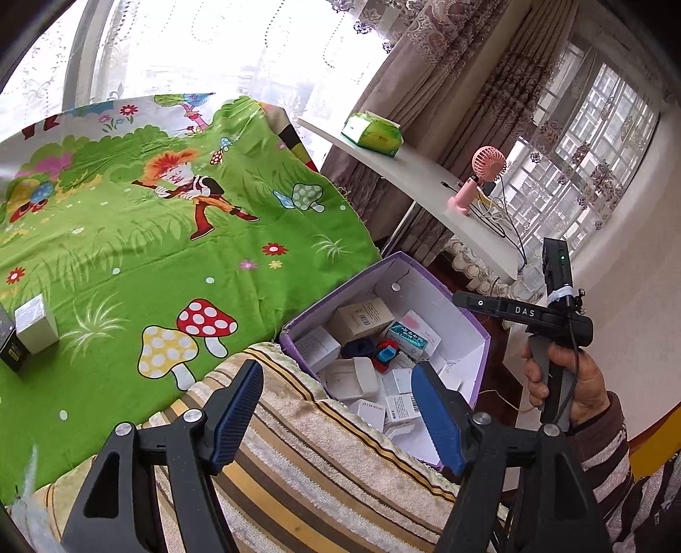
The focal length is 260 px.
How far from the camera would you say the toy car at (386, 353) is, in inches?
16.2in.

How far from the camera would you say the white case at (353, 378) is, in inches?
14.9in.

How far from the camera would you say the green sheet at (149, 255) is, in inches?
10.4in.

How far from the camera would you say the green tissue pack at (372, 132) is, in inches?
21.8in.

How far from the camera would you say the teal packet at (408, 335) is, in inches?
17.0in.

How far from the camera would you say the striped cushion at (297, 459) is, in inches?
5.3in.

